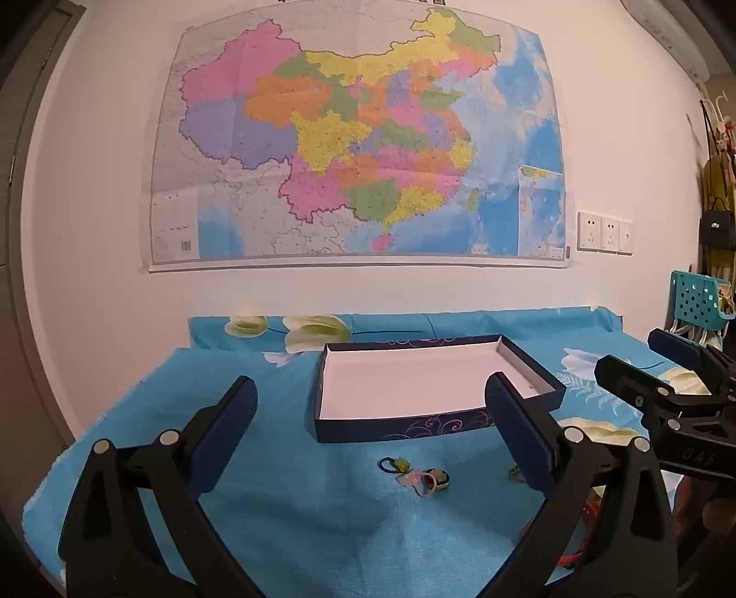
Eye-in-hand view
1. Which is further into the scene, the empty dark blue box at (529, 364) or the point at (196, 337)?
That would be the point at (196, 337).
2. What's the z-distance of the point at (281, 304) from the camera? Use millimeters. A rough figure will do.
Its depth is about 509 mm.
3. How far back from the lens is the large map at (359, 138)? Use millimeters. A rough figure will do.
Somewhere near 445 mm.
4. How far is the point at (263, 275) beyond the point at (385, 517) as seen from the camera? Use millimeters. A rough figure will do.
Close to 327 mm.
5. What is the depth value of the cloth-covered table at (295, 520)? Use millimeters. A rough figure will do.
159 mm or so.
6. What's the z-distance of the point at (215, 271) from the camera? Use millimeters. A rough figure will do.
I'd say 488 mm.
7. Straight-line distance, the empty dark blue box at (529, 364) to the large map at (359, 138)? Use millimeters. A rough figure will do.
Around 463 mm, point to point.
